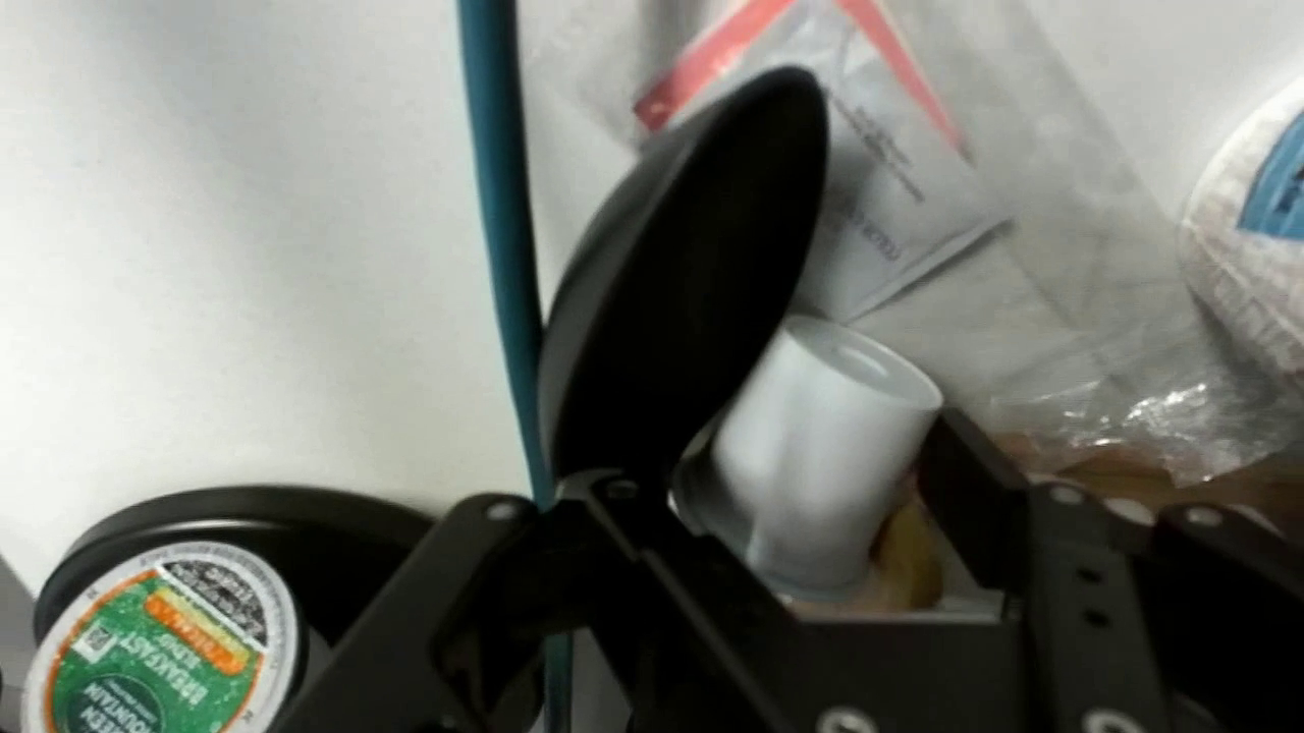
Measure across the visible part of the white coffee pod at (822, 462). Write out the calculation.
Physical size ≈ 4.1 cm
Opposite edges: (735, 398), (890, 512)
Apparent size = √((890 − 735)² + (512 − 398)²) = 192 px
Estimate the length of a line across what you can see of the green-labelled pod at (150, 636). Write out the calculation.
Physical size ≈ 5.2 cm
Opposite edges: (45, 636), (306, 636)
Apparent size = 306 − 45 = 261 px
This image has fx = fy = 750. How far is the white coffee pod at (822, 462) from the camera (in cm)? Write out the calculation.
Depth = focal length × physical size ÷ apparent size = 750 × 4.1 ÷ 192 = 16.0 cm
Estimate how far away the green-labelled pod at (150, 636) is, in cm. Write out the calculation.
Depth = focal length × physical size ÷ apparent size = 750 × 5.2 ÷ 261 = 14.9 cm
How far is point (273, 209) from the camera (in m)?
0.155
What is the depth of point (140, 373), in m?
0.178
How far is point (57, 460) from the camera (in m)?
0.193
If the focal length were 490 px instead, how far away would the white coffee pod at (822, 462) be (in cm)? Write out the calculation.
Depth = focal length × physical size ÷ apparent size = 490 × 4.1 ÷ 192 = 10.5 cm
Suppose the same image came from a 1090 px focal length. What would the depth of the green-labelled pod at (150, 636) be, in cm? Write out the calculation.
Depth = focal length × physical size ÷ apparent size = 1090 × 5.2 ÷ 261 = 21.7 cm
